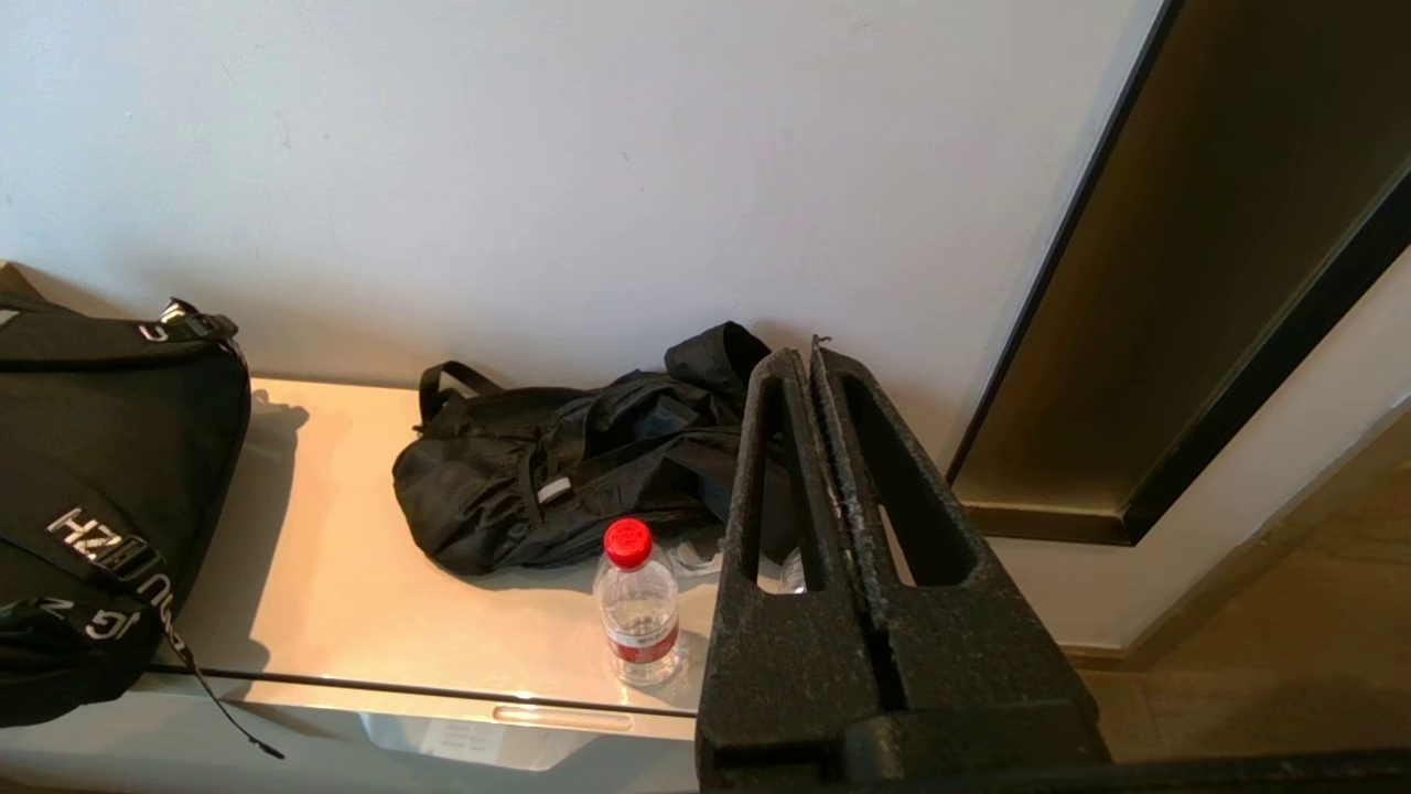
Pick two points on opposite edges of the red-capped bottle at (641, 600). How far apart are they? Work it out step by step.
True size ≈ 5.9 cm
Opposite edges: (600, 611), (676, 591)
Size in pixels = √((676 − 600)² + (611 − 591)²) = 79 px
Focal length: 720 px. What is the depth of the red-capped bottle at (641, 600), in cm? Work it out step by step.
Distance = focal length × true size / size in pixels = 720 × 5.9 / 79 = 53.8 cm
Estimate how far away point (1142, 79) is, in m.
0.517
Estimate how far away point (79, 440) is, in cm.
58.1
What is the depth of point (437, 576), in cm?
71.6
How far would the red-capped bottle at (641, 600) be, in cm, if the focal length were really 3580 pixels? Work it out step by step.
Distance = focal length × true size / size in pixels = 3580 × 5.9 / 79 = 267.4 cm
